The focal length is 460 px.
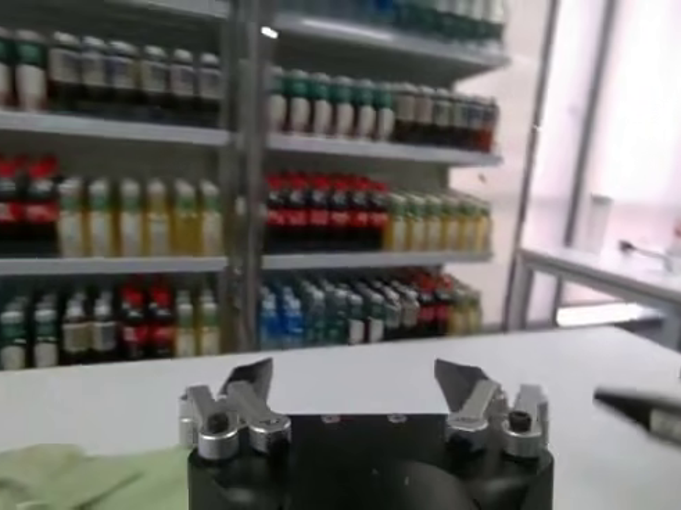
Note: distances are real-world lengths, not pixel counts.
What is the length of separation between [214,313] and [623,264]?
4.113 ft

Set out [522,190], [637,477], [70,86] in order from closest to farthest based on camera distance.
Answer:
[637,477]
[70,86]
[522,190]

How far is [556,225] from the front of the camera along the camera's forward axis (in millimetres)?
2666

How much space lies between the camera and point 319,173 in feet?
5.25

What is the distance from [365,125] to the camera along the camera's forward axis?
4.787 feet

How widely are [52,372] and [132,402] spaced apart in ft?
0.38

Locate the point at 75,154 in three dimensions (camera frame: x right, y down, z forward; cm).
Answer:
(-82.5, -31.2, 139.4)

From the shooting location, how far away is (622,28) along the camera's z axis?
2490mm

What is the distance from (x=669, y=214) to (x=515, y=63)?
202.6 centimetres

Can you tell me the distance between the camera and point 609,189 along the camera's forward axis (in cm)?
271.3

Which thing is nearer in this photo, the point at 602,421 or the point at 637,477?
the point at 637,477

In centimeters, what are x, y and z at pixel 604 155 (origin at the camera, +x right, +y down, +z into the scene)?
(149.6, -56.3, 264.3)

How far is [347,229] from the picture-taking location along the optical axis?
58.50 inches

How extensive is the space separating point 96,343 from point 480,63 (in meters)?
1.51

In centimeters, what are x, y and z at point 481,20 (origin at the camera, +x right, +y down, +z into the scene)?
(48.0, -79.9, 157.7)

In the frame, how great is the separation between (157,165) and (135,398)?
3.976 ft

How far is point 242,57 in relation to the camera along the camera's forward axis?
1.17 m

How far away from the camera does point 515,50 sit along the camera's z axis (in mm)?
1615

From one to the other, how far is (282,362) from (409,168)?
4.780ft

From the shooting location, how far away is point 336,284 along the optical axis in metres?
1.66

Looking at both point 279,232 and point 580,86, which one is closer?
point 279,232

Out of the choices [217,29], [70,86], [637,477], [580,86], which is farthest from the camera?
[580,86]

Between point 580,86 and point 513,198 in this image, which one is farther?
point 580,86
